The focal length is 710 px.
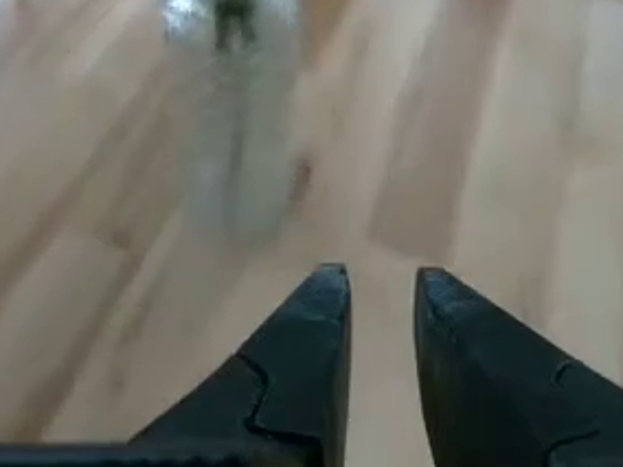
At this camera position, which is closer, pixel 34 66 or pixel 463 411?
pixel 463 411

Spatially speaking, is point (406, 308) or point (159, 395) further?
point (406, 308)

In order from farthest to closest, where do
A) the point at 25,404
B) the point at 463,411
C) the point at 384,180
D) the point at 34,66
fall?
the point at 34,66
the point at 384,180
the point at 25,404
the point at 463,411

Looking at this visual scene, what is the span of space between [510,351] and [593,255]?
290 mm

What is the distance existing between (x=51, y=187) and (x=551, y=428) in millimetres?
325

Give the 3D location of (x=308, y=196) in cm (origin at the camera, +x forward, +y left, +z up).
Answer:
(35.5, 0.1, 1.9)

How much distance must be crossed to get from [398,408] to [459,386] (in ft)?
0.722

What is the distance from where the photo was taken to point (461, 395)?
8.0 cm

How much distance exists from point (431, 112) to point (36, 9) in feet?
0.806

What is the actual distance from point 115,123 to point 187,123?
0.094 meters

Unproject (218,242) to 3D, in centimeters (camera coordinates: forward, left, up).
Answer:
(33.7, 4.4, -0.4)

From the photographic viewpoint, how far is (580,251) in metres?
0.344

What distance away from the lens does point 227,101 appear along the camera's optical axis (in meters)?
0.279

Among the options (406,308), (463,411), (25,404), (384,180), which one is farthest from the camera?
(384,180)

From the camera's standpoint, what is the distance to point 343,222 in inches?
13.66

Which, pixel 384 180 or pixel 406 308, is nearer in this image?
pixel 406 308

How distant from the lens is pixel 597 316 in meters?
0.323

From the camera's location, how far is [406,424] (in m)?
0.290

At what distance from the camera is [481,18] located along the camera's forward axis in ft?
1.458

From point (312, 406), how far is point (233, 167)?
248 mm

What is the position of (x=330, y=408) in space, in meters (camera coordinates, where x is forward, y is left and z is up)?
(0.071, -0.002, -0.017)

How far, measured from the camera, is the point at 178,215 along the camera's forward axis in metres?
0.344

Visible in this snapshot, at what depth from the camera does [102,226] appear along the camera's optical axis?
337 millimetres
